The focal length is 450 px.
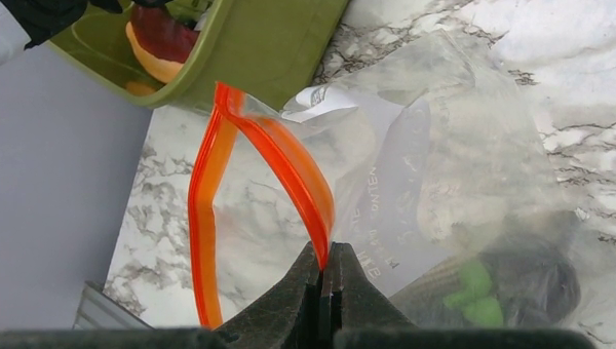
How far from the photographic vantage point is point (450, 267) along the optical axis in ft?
0.981

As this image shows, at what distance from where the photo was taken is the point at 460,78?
38.4 centimetres

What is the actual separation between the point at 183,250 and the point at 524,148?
440 millimetres

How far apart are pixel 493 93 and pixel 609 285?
0.576 ft

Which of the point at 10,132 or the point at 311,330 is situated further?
the point at 10,132

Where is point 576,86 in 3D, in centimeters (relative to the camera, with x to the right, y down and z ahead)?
(21.5, -7.1, 34.0)

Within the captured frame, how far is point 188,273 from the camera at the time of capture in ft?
1.920

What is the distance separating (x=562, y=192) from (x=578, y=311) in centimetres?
9.1

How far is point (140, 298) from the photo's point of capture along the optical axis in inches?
25.17

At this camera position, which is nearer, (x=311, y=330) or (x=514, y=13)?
(x=311, y=330)

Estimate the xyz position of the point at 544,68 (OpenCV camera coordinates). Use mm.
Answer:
(198, -89, 358)

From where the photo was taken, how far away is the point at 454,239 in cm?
31.5

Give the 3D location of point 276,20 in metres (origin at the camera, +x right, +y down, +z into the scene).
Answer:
(-0.028, -0.142, 0.422)

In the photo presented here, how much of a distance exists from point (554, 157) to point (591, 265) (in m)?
0.088

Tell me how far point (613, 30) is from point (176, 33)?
455mm

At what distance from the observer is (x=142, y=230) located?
668 millimetres

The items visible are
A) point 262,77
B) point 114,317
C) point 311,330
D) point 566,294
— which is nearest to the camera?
point 311,330

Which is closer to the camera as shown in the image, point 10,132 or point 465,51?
point 465,51

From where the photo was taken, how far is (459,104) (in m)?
0.375

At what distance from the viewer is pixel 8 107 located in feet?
2.004

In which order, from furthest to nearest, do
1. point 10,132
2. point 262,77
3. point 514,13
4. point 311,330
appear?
point 10,132 > point 262,77 > point 514,13 > point 311,330

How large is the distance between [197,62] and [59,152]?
394 mm

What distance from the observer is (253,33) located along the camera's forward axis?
40.8cm
